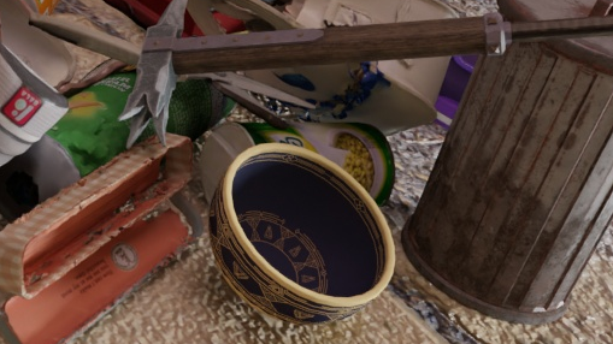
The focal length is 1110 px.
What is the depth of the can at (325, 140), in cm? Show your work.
Endpoints: (197, 161), (394, 167)
Physical size ≈ 13.4 cm
Size in the image = √((394 − 197)² + (167 − 161)²) = 197 px
Depth = focal length × physical size / size in the image = 1110 × 13.4 / 197 = 75.5 cm
